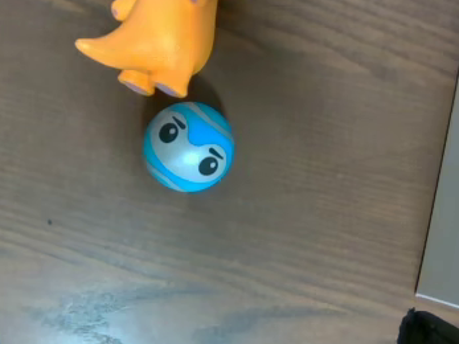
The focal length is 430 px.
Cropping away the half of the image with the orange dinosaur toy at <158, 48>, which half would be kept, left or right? right
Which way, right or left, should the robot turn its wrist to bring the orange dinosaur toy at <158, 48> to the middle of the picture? left
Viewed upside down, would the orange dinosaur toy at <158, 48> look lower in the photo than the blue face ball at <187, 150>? yes
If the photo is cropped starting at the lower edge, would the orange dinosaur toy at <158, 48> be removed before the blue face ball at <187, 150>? no
